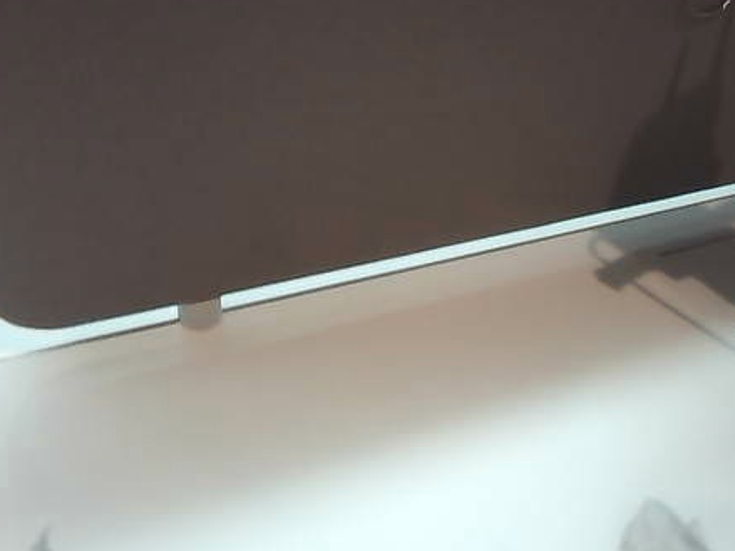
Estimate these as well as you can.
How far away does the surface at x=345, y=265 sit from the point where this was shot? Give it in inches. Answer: 17.5 in
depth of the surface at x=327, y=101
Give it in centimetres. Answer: 36.6 cm
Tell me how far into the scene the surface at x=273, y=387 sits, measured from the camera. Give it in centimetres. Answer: 40.7 cm
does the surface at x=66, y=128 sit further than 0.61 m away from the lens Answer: no
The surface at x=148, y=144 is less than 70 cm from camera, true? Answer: yes
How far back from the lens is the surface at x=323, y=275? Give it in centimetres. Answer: 48.3 cm
